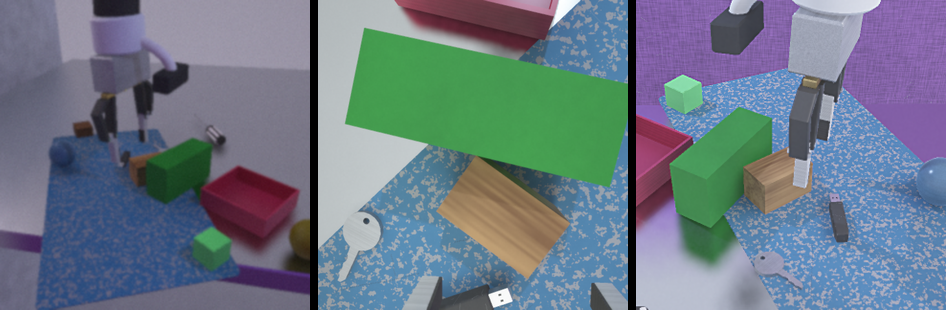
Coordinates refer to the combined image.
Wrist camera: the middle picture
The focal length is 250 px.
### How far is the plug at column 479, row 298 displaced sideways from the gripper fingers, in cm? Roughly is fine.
2cm left

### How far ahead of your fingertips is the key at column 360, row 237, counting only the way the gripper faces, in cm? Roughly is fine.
Approximately 4cm

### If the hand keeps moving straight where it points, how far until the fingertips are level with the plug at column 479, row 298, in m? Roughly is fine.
Approximately 0.03m

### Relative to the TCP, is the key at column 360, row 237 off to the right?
No

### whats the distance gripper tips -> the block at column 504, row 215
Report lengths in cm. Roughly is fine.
Approximately 3cm

